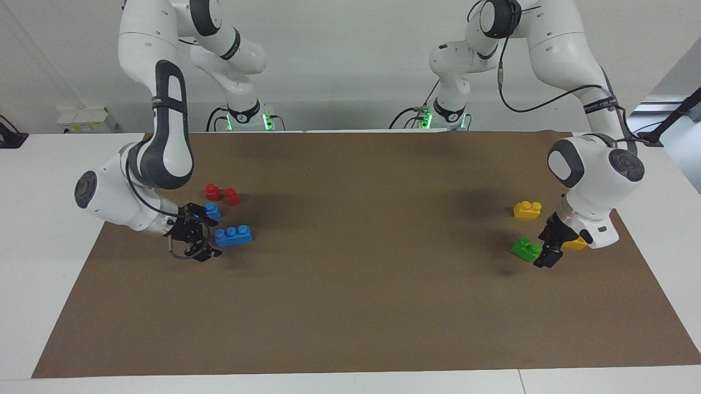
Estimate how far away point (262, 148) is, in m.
1.194
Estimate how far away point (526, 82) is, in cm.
185.4
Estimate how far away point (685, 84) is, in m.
2.065
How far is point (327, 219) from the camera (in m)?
1.024
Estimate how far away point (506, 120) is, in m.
2.085
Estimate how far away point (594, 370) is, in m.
0.797
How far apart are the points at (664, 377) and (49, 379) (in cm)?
142.6
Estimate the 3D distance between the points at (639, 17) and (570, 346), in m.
1.665
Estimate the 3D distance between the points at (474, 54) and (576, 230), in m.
0.672
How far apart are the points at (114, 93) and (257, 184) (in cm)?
127.0
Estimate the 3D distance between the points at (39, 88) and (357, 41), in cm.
166.2
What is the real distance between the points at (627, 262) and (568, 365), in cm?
38.4
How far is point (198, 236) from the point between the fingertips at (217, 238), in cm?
8.5
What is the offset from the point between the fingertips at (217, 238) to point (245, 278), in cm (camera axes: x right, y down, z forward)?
7.3, 10.8, 0.8
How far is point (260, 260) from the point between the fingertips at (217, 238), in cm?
13.1
